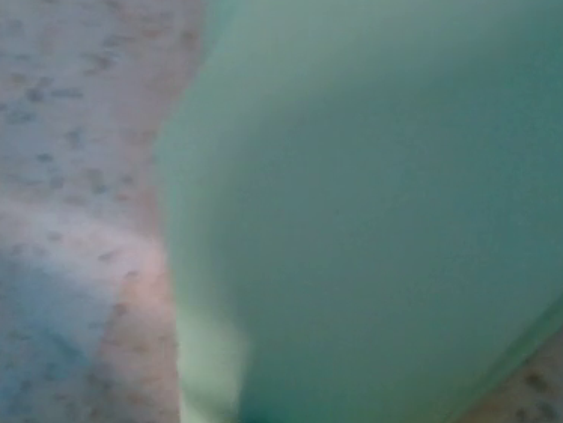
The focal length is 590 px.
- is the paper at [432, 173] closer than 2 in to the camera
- No.
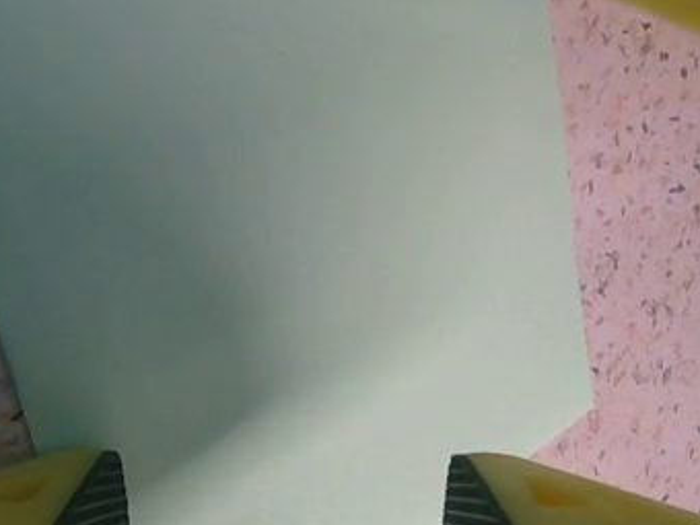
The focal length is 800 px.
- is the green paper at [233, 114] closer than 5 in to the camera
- Yes.
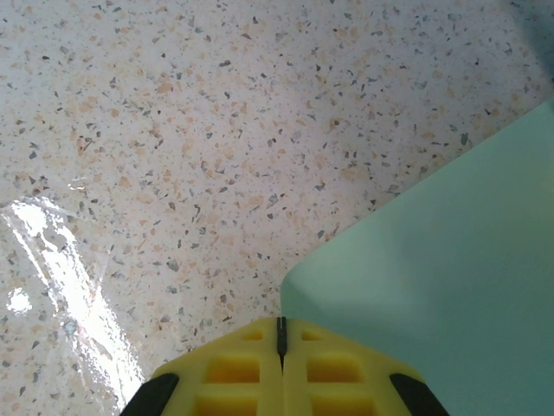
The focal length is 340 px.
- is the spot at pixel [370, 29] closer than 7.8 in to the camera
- Yes.
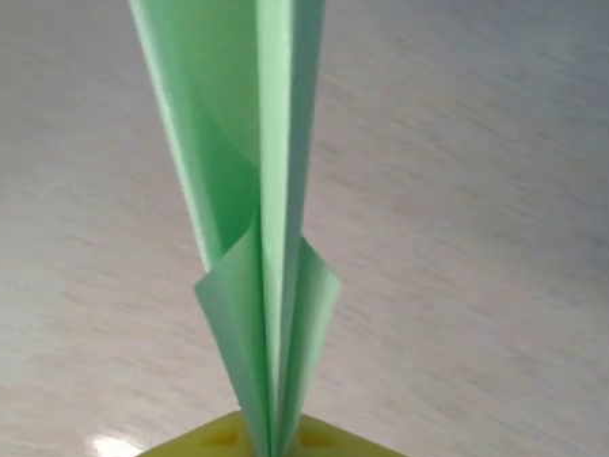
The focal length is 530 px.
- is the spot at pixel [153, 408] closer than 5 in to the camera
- No.
